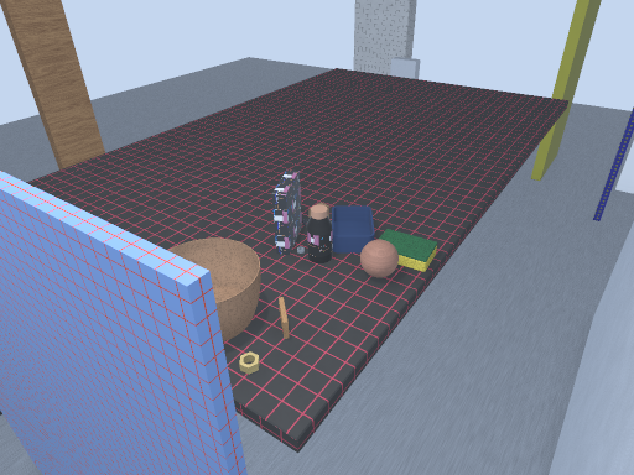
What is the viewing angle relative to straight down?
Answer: 57 deg
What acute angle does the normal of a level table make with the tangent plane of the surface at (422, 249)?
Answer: 89 deg
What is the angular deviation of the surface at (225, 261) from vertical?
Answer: 10 deg
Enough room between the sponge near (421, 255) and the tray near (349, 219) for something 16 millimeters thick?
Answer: no
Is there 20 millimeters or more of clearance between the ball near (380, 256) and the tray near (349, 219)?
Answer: yes
